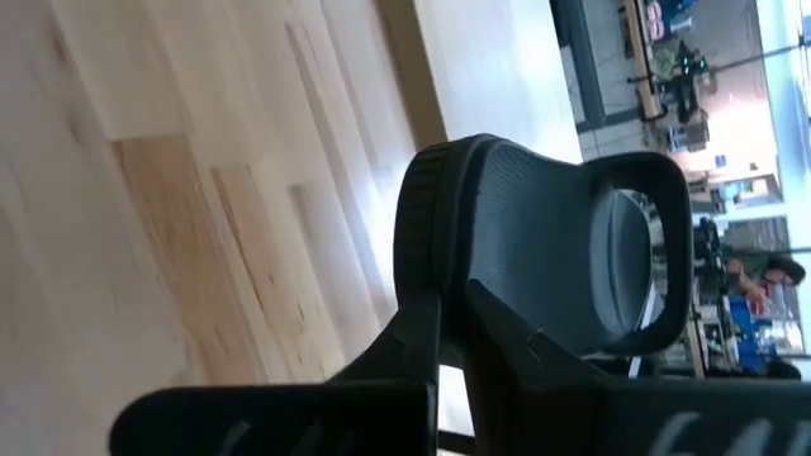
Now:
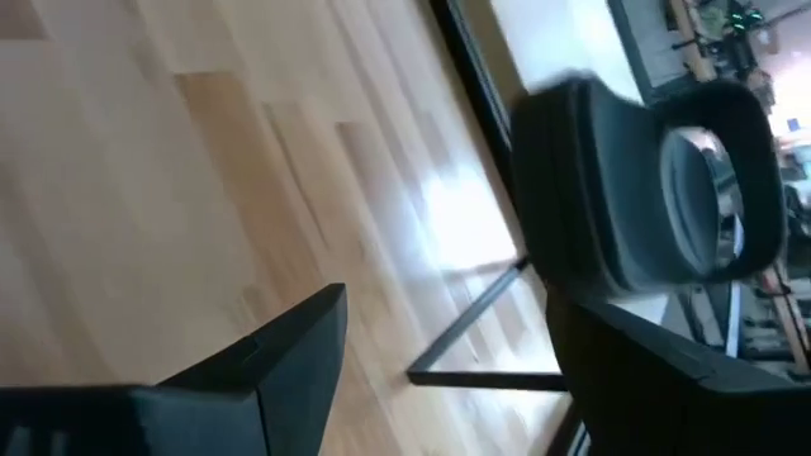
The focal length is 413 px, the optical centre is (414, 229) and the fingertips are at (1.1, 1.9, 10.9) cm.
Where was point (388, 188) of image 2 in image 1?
[339, 253]
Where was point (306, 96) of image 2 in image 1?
[259, 159]
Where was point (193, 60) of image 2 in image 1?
[134, 126]
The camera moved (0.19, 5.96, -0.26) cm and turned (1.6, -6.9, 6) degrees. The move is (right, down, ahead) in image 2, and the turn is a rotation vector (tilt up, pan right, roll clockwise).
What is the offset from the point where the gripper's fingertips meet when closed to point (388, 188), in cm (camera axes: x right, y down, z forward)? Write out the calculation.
In image 1: (339, 253)
Lens distortion: small
Without the rotation = (339, 253) rotated by (-1.6, 6.9, -6) degrees = (393, 269)
Parallax in y = 269 - 188 = 81 px
Pixels from centre = 269 - 229 = 40 px
Depth = (focal length * move down - pixels from centre * move ahead) / parallax = (413 * 5.96 - 40 * (-0.26)) / 81 = (2461.48 - (-10.4)) / 81 = 2471.88 / 81 = 30.5 cm
Right of the camera = (x - centre x) * depth / focal length = (388 - 414) * 30.5 / 413 = -1.9 cm
Down from the camera = (y - centre y) * depth / focal length = (188 - 229) * 30.5 / 413 = -3.0 cm
From the fingertips = (right, down, depth) - fingertips = (-1.9, -3.0, 30.5) - (1.1, 1.9, 10.9) = (-3.0, -4.9, 19.6) cm
Would closing now pinch that exact spot? no
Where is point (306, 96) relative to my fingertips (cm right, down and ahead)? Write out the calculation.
In image 1: (259, 159)
Lens distortion: small
Without the rotation = (259, 159) rotated by (-1.6, 6.9, -6) degrees = (308, 187)
Parallax in y = 187 - 96 = 91 px
Pixels from centre = 187 - 229 = -42 px
Depth = (focal length * move down - pixels from centre * move ahead) / parallax = (413 * 5.96 - (-42) * (-0.26)) / 91 = (2461.48 - 10.92) / 91 = 2450.56 / 91 = 26.9 cm
Right of the camera = (x - centre x) * depth / focal length = (306 - 414) * 26.9 / 413 = -7.0 cm
Down from the camera = (y - centre y) * depth / focal length = (96 - 229) * 26.9 / 413 = -8.7 cm
From the fingertips = (right, down, depth) - fingertips = (-7.0, -8.7, 26.9) - (1.1, 1.9, 10.9) = (-8.1, -10.6, 16.0) cm
Would closing now pinch that exact spot? no
